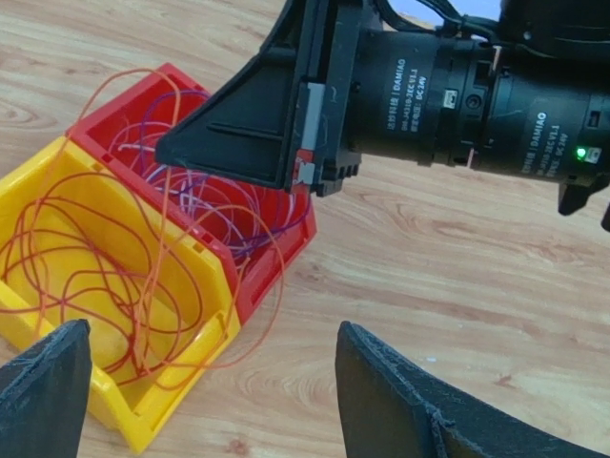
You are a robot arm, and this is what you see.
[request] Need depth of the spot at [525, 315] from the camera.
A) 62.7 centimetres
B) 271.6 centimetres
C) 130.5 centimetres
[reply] A
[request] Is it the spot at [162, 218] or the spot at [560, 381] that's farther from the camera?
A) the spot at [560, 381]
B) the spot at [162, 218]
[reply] A
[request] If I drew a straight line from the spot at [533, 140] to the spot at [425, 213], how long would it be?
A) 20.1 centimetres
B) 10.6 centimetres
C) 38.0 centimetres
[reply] C
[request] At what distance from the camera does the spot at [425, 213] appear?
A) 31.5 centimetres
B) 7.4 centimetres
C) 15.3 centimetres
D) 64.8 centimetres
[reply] D
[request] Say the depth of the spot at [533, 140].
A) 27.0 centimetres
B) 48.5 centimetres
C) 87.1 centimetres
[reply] A
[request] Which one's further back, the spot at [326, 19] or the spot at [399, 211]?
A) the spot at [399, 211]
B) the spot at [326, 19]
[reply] A
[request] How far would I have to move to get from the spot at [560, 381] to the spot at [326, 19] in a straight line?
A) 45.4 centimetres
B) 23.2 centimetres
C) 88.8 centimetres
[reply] A
